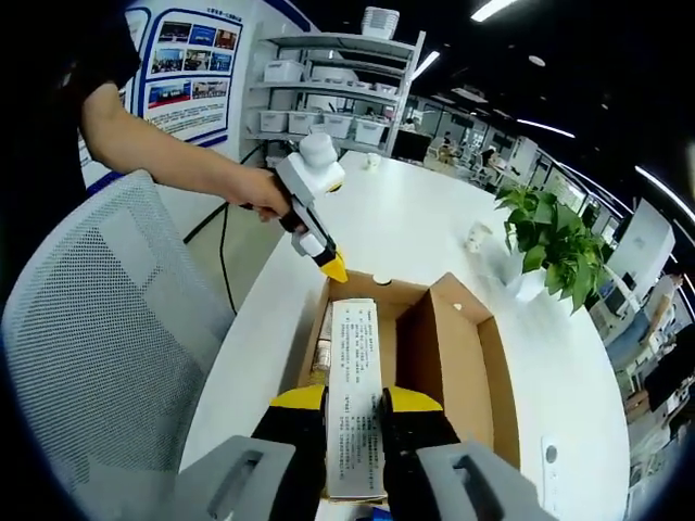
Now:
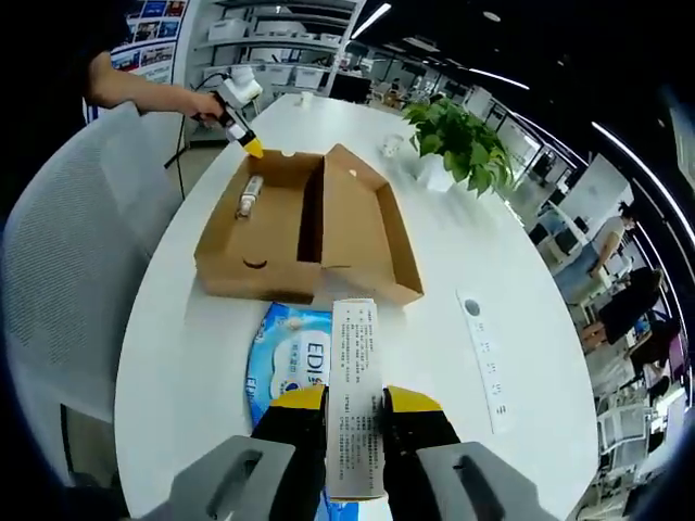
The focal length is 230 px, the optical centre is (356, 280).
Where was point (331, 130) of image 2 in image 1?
[409, 211]
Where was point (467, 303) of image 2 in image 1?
[548, 450]
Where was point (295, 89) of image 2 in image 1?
[357, 145]
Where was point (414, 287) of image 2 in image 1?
[513, 461]
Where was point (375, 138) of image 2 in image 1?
[455, 225]
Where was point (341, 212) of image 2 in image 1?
[459, 397]
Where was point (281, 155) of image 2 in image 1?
[373, 281]
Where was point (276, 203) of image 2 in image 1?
hidden
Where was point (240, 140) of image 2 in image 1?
[316, 258]
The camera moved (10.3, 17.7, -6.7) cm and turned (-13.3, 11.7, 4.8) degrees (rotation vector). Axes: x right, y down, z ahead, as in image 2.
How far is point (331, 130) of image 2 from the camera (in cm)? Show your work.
In image 1: (409, 211)
Lens distortion: too large to triangulate
Depth ≈ 77.0 cm
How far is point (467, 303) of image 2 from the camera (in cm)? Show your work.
In image 1: (548, 450)
Lens distortion: too large to triangulate
Depth ≈ 42.3 cm
